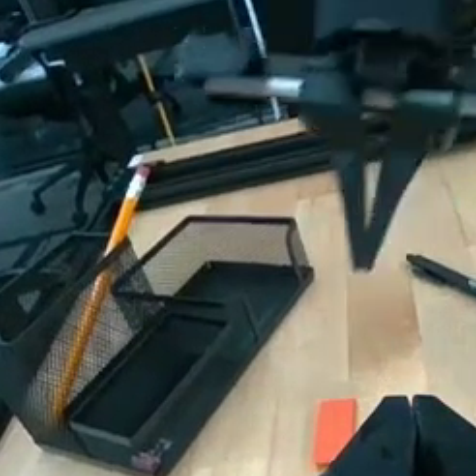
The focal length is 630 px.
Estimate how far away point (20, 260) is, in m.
2.60
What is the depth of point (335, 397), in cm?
38.1
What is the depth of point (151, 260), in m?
0.47
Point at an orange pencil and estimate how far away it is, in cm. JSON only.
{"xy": [120, 229], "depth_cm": 38.6}
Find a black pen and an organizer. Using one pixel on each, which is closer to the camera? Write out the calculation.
Black pen: pixel (430, 271), depth ≈ 45.1 cm
Organizer: pixel (219, 273), depth ≈ 51.0 cm
Comparison: 45.1 < 51.0
Closer to the camera: black pen
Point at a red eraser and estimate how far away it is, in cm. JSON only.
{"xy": [335, 411], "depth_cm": 36.8}
